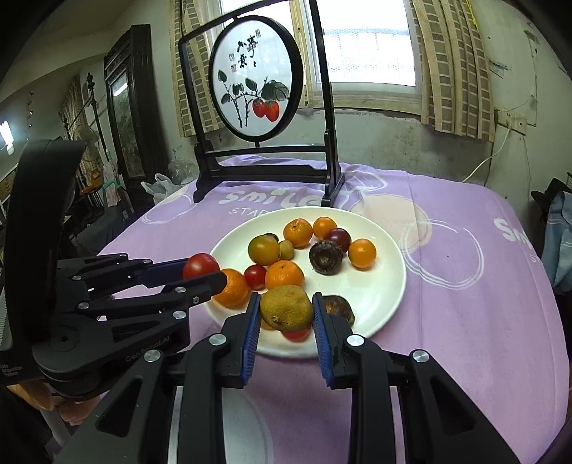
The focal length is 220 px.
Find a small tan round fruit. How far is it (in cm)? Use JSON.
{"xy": [286, 309], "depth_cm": 10.6}
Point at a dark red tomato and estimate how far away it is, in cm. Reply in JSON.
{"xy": [201, 263], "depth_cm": 15.4}
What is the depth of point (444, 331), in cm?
18.3
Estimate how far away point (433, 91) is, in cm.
49.7
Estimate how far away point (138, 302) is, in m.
0.093
